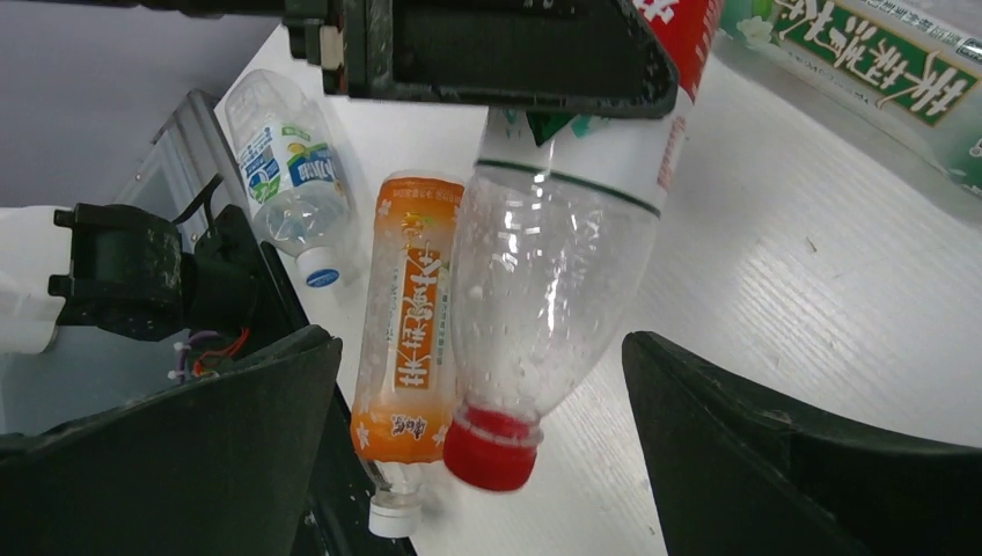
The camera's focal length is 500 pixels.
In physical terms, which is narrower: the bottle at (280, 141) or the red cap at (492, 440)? The red cap.
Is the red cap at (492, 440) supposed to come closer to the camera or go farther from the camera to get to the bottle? Farther.
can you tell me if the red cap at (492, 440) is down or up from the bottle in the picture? Down.
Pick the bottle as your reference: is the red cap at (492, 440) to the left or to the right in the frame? Right.
